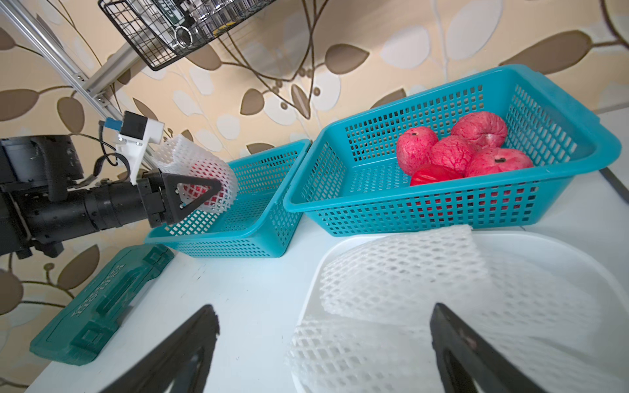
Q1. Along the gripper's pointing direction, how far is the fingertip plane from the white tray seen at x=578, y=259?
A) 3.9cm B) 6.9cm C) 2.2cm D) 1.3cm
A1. B)

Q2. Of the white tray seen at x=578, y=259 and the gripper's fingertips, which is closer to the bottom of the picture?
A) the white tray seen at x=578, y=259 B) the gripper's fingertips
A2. B)

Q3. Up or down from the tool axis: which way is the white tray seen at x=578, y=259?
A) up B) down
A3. B)

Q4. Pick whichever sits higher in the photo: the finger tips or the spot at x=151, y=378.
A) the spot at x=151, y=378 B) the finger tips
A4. B)

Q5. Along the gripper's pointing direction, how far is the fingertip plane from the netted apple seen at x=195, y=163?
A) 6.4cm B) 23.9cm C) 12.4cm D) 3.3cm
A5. B)

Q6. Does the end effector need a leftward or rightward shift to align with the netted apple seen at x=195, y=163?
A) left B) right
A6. A)

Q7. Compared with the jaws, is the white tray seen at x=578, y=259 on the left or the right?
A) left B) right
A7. B)

